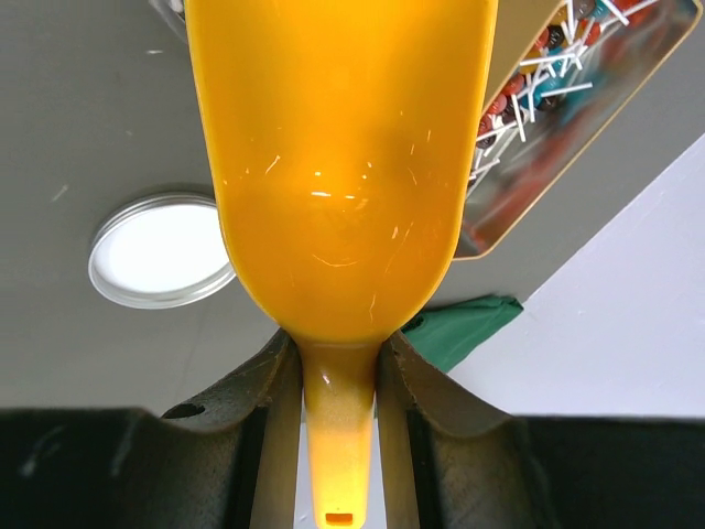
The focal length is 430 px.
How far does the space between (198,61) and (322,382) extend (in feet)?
0.28

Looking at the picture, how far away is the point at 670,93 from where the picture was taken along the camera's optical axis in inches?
14.84

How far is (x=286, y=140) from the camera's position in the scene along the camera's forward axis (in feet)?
0.31

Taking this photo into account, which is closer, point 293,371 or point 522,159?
point 293,371

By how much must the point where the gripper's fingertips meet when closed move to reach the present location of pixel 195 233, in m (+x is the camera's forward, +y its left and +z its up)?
(0.096, 0.085, 0.040)

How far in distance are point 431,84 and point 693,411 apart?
0.62m

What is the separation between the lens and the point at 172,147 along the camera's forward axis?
20.0cm

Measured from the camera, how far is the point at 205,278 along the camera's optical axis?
279 millimetres

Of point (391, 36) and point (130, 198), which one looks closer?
point (391, 36)

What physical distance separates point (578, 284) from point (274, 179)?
0.62m

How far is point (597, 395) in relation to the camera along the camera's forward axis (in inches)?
23.81

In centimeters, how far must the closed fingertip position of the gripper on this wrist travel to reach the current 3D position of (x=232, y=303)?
19.0

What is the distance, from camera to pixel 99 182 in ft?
0.64

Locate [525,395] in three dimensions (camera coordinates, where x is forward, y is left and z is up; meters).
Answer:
(0.691, -0.279, -0.204)

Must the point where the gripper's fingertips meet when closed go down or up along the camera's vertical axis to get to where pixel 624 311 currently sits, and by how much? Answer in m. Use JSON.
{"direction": "down", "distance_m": 0.037}

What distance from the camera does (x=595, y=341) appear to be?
601 millimetres

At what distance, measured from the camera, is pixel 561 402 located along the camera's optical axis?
2.122ft

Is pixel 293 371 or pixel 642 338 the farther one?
pixel 642 338

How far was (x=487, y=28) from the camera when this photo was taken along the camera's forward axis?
0.09 metres

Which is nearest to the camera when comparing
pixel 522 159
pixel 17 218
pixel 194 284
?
pixel 17 218

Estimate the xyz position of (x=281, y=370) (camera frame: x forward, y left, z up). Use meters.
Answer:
(0.097, 0.016, -0.023)

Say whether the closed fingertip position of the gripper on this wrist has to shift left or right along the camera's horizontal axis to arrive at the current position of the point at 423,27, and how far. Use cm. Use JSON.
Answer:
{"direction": "right", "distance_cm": 1.8}

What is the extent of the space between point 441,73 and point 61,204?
185 millimetres

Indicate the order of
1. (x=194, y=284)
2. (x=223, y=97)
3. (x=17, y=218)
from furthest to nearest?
(x=194, y=284)
(x=17, y=218)
(x=223, y=97)

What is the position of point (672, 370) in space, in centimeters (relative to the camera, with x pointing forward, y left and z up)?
(53.2, -39.9, -12.8)

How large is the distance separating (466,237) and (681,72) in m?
0.24

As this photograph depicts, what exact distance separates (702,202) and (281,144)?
582mm
